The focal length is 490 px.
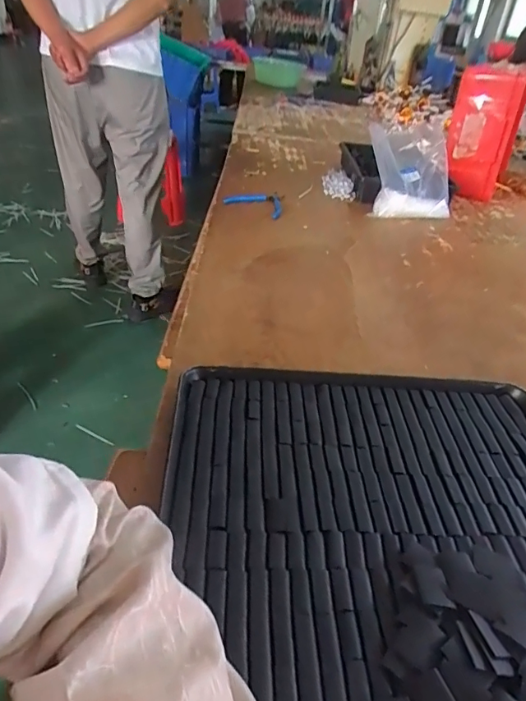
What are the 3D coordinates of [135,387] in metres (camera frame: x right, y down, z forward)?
(-0.425, 0.124, 1.629)

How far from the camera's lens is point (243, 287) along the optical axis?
0.752 meters

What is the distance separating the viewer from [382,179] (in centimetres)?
111.1

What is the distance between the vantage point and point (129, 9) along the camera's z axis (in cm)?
145.8

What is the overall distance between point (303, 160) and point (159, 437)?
3.907ft

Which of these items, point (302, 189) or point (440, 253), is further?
point (302, 189)

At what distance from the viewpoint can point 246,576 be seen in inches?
14.03

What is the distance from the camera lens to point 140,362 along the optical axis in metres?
1.692

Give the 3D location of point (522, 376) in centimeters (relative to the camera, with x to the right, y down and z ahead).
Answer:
(34.6, 3.5, 65.4)

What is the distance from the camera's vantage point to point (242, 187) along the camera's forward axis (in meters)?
1.230

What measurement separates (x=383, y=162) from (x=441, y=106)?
1.494 m

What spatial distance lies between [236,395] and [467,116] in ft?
3.544

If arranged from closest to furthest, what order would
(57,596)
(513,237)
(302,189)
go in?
(57,596) → (513,237) → (302,189)

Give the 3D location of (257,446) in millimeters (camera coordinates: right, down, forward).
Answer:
(-5, 91, 465)

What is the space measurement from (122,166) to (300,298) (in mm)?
1229

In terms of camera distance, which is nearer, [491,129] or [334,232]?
[334,232]

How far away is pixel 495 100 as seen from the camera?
1193mm

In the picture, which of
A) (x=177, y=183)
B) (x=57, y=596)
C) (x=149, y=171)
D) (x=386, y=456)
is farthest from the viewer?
(x=177, y=183)

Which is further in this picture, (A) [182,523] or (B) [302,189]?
(B) [302,189]

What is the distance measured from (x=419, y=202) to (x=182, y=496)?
93.7 cm

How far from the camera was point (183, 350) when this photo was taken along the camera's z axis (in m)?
0.615

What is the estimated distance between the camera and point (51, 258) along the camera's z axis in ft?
7.466

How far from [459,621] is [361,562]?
0.075m
